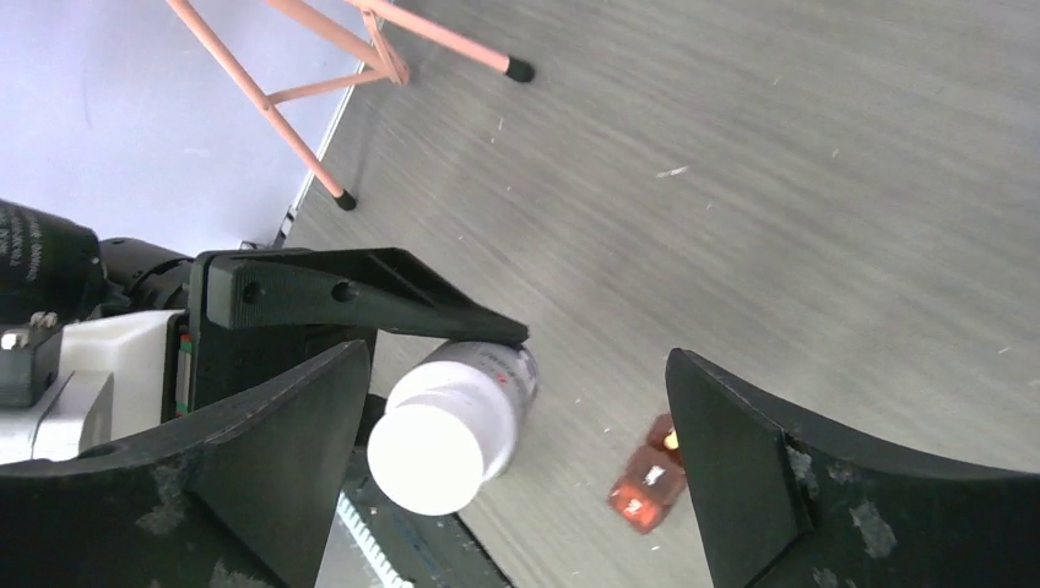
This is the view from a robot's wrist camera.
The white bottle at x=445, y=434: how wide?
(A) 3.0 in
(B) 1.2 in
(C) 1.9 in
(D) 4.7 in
C

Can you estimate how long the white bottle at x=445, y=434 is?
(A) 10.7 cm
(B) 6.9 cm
B

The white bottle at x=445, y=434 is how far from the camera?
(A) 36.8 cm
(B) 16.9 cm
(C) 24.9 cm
B

